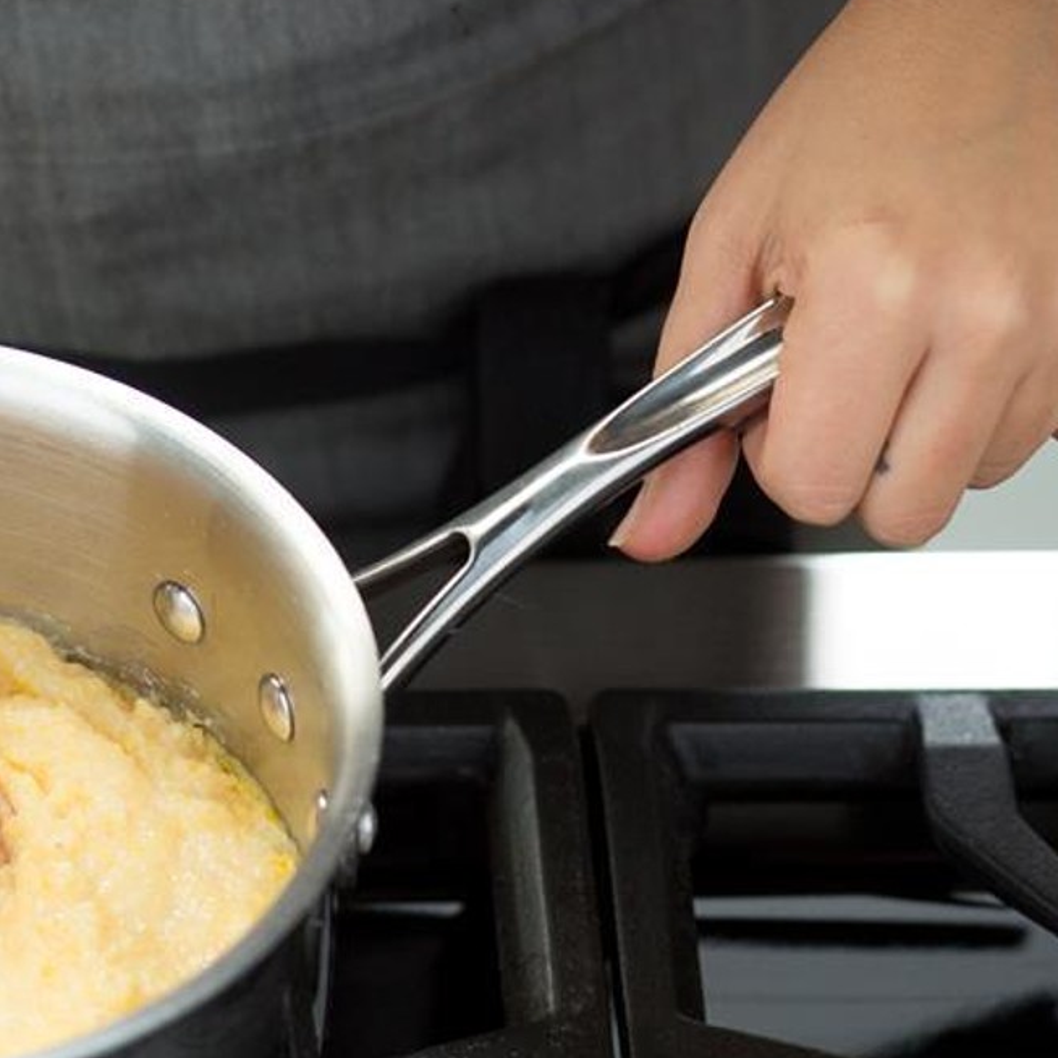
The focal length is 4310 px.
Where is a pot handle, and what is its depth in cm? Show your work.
Pixel: (578, 479)
Edge pixels: (382, 657), (788, 316)
Size in pixels = √((788 - 382)² + (657 - 316)²) = 530 px
True size ≈ 10.2 cm
Distance from the camera = focal length × true size / size in pixels = 4310 × 10.2 / 530 = 82.9 cm
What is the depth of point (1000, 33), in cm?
88.7
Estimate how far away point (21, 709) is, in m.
0.876
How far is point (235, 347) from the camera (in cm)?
108.8
